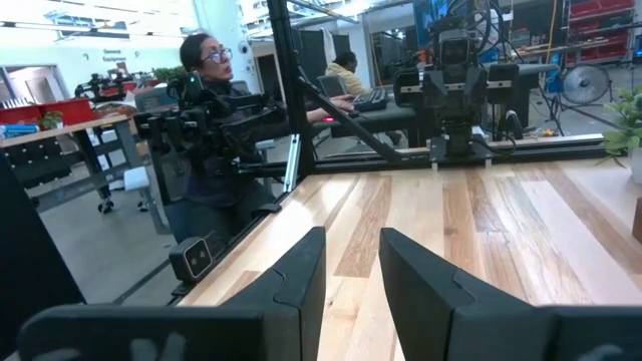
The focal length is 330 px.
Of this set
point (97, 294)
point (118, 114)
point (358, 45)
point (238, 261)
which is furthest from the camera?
point (358, 45)

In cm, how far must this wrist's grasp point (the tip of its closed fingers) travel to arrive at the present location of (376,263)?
33.2

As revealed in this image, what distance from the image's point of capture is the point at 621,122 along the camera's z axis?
1.637ft

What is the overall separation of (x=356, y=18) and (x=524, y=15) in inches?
82.32

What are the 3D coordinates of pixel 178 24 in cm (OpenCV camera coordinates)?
(-210.8, -231.6, 473.4)

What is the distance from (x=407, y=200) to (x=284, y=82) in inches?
15.63

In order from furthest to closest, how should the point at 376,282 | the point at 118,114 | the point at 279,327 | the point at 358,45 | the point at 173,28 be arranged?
the point at 173,28
the point at 358,45
the point at 118,114
the point at 376,282
the point at 279,327

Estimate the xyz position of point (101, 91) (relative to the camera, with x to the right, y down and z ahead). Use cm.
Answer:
(-251.3, -103.8, 368.4)

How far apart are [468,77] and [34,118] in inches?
127.85

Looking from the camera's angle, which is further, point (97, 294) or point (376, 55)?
point (376, 55)

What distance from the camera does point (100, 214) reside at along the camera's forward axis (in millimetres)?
3589

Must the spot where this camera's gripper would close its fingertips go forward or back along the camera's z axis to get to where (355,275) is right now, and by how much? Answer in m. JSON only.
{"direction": "forward", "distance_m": 0.299}

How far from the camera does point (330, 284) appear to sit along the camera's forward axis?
39.9 cm

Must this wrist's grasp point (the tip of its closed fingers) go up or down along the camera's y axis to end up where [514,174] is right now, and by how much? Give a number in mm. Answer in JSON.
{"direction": "up", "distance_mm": 33}

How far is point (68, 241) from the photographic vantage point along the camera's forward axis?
2.973m

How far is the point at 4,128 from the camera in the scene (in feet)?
7.820

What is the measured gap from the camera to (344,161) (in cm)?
83.2

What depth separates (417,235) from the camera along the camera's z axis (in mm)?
472

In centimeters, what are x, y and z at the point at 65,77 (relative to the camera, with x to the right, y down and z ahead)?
(-315.9, -129.4, 397.4)

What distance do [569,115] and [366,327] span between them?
4.601 m

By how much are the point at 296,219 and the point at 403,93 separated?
0.294 metres

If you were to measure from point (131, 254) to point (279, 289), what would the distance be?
291.3cm

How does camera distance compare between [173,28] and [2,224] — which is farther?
[173,28]

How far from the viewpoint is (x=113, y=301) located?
195.4 cm

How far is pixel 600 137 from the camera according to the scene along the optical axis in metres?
0.687

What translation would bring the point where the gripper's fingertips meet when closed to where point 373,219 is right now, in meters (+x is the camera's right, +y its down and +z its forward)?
(0.076, 0.042, 0.434)

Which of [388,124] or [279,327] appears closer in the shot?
[279,327]
